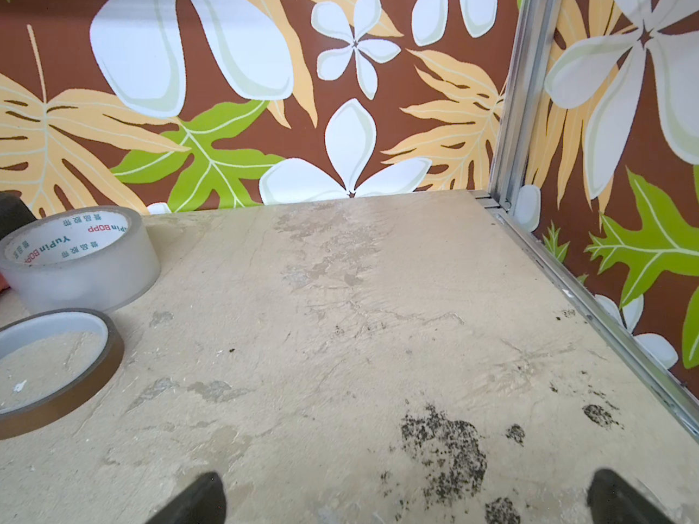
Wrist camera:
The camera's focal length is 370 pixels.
How much distance separates the camera from the spot at pixel (109, 408)? Report lengths in cm. Reply in plain English.
The spot at pixel (109, 408) lies at roughly 25.0 centimeters from the camera.
Is the spot at pixel (409, 290) or is the spot at pixel (60, 490) the farther one from the camera? Reply in plain English.
Of the spot at pixel (409, 290) and the spot at pixel (60, 490), the one with the larger depth is the spot at pixel (409, 290).
The spot at pixel (351, 488) or the spot at pixel (396, 273), which one's closer? Reply in plain English.
Of the two, the spot at pixel (396, 273) and the spot at pixel (351, 488), the one nearest the camera is the spot at pixel (351, 488).
Find the depth of the spot at pixel (505, 270). Report lengths in cm. Reply in plain English.
Judging by eye, the spot at pixel (505, 270) is 34.0 centimeters from the camera.
